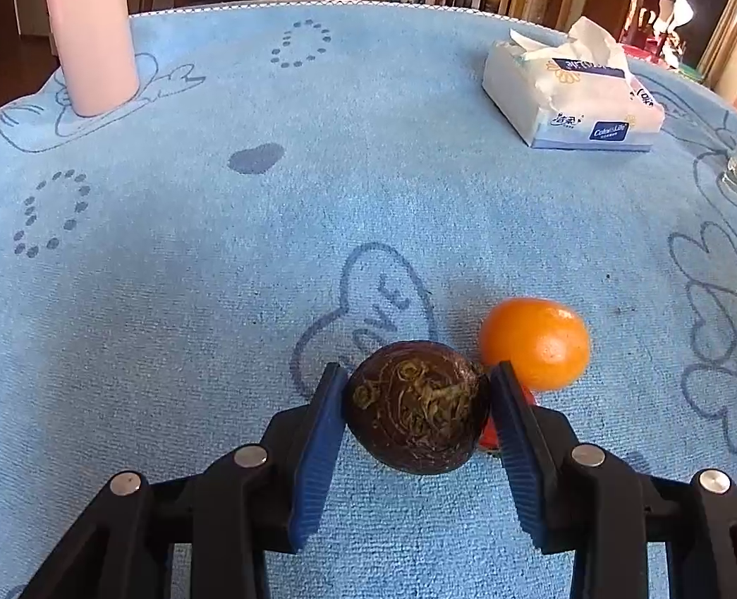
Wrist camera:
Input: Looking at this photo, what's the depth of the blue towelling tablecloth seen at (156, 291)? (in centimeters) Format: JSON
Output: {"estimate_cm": 17.6}
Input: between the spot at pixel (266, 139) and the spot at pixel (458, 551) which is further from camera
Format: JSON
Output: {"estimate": "spot at pixel (266, 139)"}
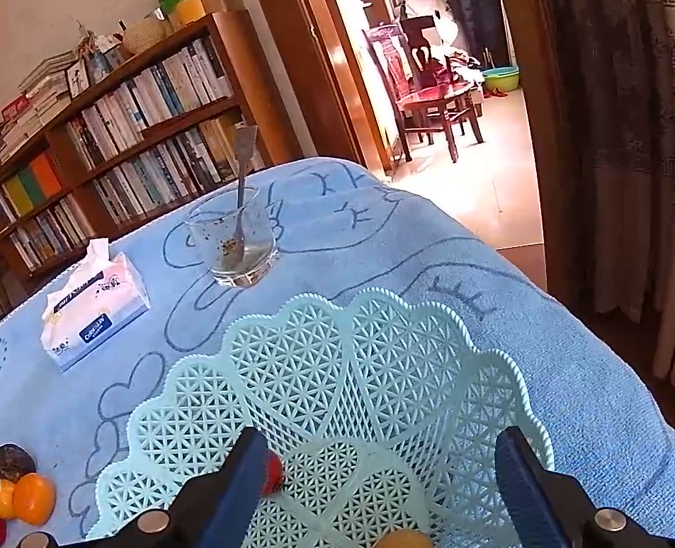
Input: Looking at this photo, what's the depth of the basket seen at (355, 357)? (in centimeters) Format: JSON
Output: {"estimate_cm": 22.5}
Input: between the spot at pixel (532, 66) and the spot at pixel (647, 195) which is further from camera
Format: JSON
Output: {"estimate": "spot at pixel (647, 195)"}
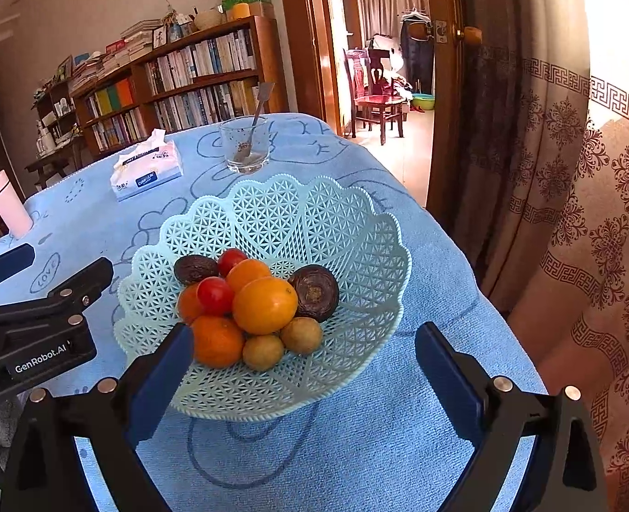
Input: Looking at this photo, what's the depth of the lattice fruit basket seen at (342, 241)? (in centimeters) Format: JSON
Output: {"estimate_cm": 23.3}
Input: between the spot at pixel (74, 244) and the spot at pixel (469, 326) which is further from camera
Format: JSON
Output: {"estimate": "spot at pixel (74, 244)"}
